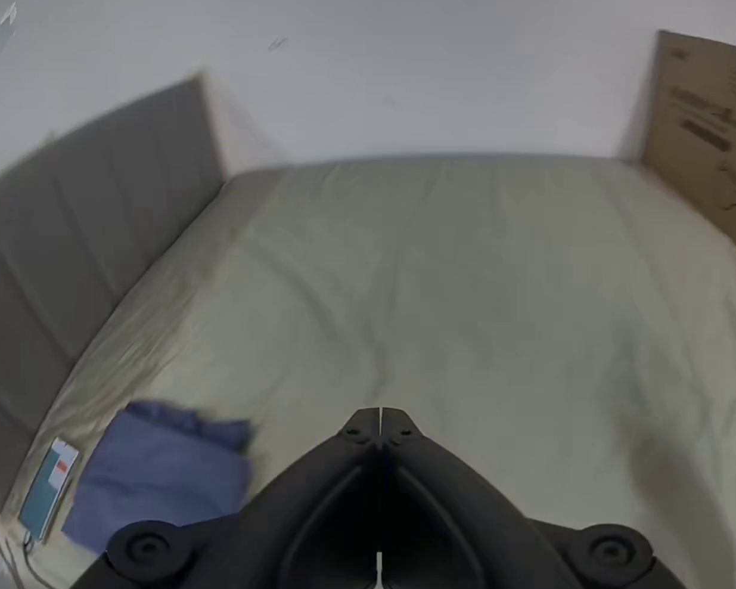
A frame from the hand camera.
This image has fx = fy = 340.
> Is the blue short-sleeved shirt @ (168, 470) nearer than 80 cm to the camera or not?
Yes.
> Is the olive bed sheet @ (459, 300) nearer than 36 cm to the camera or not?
No.
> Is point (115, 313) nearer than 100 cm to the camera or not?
Yes.
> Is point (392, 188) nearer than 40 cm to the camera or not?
No.
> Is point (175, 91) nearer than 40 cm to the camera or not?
No.
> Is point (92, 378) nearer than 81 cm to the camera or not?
Yes.
